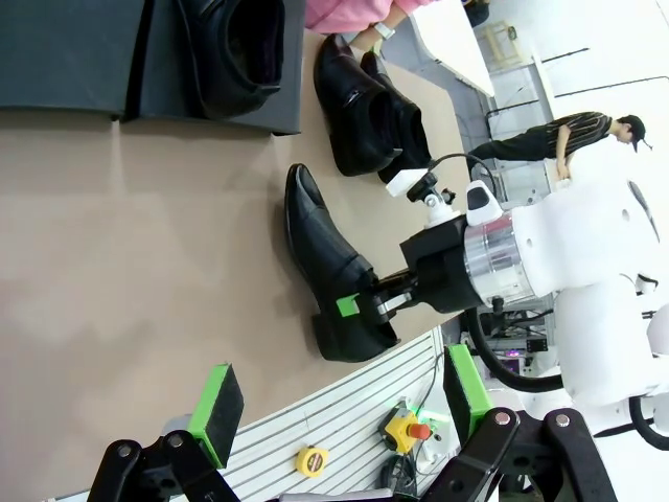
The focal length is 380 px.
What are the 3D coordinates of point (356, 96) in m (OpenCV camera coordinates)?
(0.035, -0.253, 0.562)

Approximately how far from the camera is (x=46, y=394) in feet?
0.897

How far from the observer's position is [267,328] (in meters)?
0.478

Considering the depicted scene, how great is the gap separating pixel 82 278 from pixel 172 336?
118 millimetres

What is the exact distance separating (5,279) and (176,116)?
0.237 m

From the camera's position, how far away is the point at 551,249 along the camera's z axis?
287 millimetres

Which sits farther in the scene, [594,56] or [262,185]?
[594,56]

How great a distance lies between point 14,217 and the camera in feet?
0.887

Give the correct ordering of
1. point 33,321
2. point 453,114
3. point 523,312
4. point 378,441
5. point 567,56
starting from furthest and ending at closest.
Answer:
point 567,56
point 523,312
point 453,114
point 378,441
point 33,321

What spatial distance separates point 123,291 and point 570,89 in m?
4.569

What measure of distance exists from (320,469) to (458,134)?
903 mm

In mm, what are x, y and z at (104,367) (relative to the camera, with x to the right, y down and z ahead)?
(-233, 111, 324)

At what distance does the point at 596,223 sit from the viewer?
260 mm

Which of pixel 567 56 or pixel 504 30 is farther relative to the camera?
pixel 504 30

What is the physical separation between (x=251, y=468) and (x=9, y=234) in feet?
1.715

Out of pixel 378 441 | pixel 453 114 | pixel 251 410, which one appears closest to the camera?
pixel 251 410

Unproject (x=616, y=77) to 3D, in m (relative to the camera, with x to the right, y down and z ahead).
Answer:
(3.055, -1.949, 2.980)

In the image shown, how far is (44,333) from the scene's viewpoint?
0.929ft

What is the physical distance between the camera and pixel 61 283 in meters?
0.303

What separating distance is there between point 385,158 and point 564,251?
0.351m

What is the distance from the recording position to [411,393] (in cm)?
91.2

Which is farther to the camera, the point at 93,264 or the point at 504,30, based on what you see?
the point at 504,30

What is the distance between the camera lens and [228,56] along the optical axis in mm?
297
